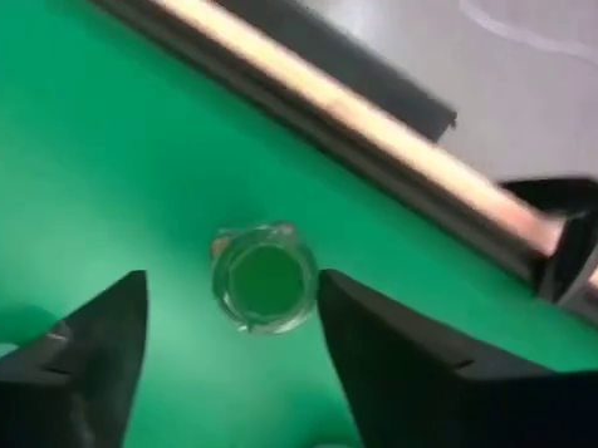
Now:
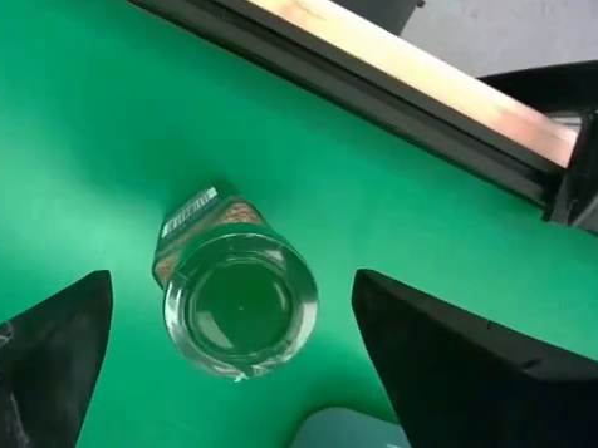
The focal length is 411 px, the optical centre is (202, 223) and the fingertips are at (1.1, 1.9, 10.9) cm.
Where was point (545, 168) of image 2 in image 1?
[534, 256]
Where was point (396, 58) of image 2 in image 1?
[424, 156]
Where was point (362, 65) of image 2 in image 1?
[395, 158]
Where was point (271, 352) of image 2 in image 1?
[274, 318]
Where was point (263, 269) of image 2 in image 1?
[284, 255]
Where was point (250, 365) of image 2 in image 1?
[254, 323]
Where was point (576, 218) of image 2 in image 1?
[559, 299]
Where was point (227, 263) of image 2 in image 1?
[260, 246]
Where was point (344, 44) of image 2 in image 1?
[380, 138]
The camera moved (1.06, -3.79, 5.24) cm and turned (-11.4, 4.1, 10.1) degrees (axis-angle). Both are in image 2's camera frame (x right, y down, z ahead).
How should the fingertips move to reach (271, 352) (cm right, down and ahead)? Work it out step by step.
In image 1: (274, 318)
Lens distortion: small
Without the rotation = (274, 318) rotated by (11.4, -4.1, -10.1) degrees = (251, 223)
Disparity in y = 223 - 352 = -129 px
Pixels from centre = 223 - 223 = 0 px
Depth = (focal length * move down - pixels from centre * move ahead) / disparity = (411 * (-3.79) - 0 * 5.24) / (-129) = (-1557.69 - 0) / (-129) = -1557.69 / (-129) = 12.1 cm
Right of the camera = (x - centre x) * depth / focal length = (271 - 202) * 12.1 / 411 = 2.0 cm
Down from the camera = (y - centre y) * depth / focal length = (352 - 223) * 12.1 / 411 = 3.8 cm
From the fingertips = (right, down, depth) - fingertips = (2.0, 3.8, 12.1) - (1.1, 1.9, 10.9) = (0.9, 1.9, 1.2) cm
Would the fingertips close on that exact spot? no
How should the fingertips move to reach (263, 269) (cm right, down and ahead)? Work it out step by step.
In image 1: (284, 255)
Lens distortion: small
Without the rotation = (284, 255) rotated by (11.4, -4.1, -10.1) degrees = (251, 161)
Disparity in y = 161 - 269 = -108 px
Pixels from centre = 161 - 223 = -62 px
Depth = (focal length * move down - pixels from centre * move ahead) / disparity = (411 * (-3.79) - (-62) * 5.24) / (-108) = (-1557.69 - (-324.88)) / (-108) = -1232.81 / (-108) = 11.4 cm
Right of the camera = (x - centre x) * depth / focal length = (263 - 202) * 11.4 / 411 = 1.7 cm
Down from the camera = (y - centre y) * depth / focal length = (269 - 223) * 11.4 / 411 = 1.3 cm
From the fingertips = (right, down, depth) - fingertips = (1.7, 1.3, 11.4) - (1.1, 1.9, 10.9) = (0.6, -0.6, 0.5) cm
Would the fingertips close on that exact spot? maybe
